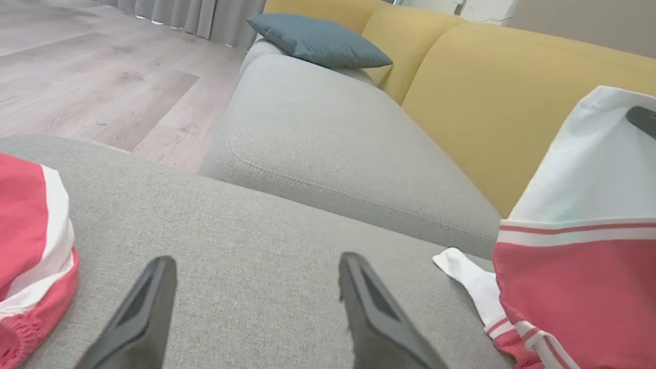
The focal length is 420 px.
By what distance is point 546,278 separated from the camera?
31.2cm

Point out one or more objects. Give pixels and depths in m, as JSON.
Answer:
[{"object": "blue pillow", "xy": [317, 39], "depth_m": 1.714}, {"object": "lifted garment", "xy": [610, 289], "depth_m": 0.303}]

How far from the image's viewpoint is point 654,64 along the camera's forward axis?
792 millimetres

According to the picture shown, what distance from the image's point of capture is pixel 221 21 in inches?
139.27

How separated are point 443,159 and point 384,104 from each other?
399mm

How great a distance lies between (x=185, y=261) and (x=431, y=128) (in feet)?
3.898

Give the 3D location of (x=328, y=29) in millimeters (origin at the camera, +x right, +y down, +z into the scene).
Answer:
(-8, -653, 1850)

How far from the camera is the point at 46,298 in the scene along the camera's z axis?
20.1cm

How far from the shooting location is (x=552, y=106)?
900mm

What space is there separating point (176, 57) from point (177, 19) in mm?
1150

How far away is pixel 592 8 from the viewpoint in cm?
140.7

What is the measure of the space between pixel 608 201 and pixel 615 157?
0.030 m

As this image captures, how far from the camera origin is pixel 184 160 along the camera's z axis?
1.287m

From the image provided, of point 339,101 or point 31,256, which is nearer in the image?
point 31,256

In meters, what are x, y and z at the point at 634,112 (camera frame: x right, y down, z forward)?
(0.201, -0.046, 0.311)

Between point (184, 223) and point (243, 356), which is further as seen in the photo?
point (184, 223)

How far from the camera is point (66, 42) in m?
2.023

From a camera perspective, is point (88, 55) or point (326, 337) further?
point (88, 55)
